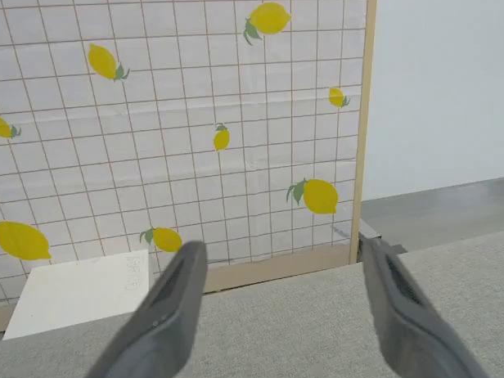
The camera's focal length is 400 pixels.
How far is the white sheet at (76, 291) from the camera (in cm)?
68.1
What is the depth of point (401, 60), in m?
0.99
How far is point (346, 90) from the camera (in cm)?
79.2
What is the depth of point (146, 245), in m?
0.82
